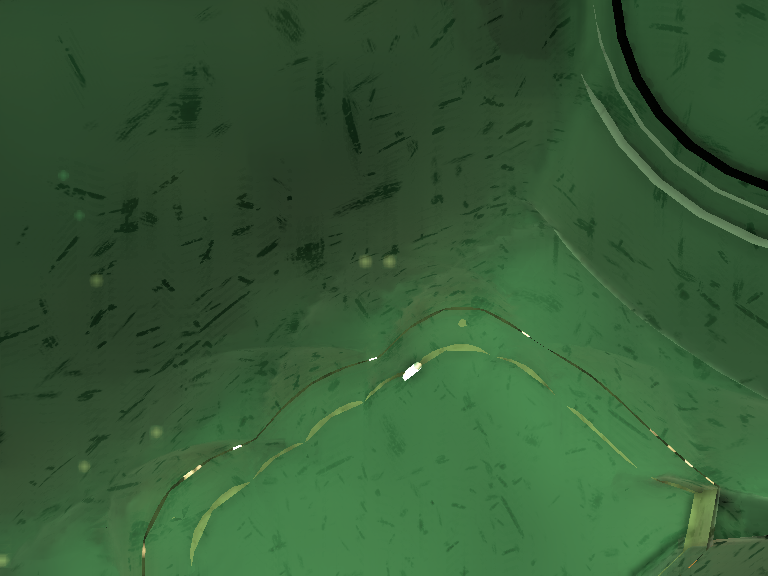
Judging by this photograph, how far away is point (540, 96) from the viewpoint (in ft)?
0.60

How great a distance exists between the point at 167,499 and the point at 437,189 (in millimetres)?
261

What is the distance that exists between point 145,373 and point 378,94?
0.16m

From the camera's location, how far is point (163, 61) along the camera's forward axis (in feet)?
0.35

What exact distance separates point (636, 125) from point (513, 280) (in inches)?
6.49

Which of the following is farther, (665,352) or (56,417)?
(665,352)

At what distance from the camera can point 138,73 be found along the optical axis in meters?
0.11

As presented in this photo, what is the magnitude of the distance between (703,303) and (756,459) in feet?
0.47

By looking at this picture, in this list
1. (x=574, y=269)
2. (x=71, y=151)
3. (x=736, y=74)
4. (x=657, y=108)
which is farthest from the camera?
(x=574, y=269)

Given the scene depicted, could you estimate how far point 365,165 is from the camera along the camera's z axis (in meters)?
0.18

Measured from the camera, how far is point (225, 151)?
141mm

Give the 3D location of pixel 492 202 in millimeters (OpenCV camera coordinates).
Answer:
(57, -45, 253)

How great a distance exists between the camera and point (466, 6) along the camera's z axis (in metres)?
0.13

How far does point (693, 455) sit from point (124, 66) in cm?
34.1

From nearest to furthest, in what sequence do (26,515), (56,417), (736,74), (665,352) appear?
(736,74)
(56,417)
(26,515)
(665,352)

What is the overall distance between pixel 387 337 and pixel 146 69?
0.26 meters

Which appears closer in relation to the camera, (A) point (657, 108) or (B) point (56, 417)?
(A) point (657, 108)

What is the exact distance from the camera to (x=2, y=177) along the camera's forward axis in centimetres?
10.4

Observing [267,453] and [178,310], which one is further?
[267,453]

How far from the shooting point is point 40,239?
0.403 feet

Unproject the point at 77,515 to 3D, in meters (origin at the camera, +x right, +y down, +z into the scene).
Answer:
(-0.157, 0.117, 0.247)

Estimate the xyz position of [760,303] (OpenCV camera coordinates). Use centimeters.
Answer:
(13.2, 0.5, 16.9)

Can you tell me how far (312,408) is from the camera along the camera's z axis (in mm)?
348
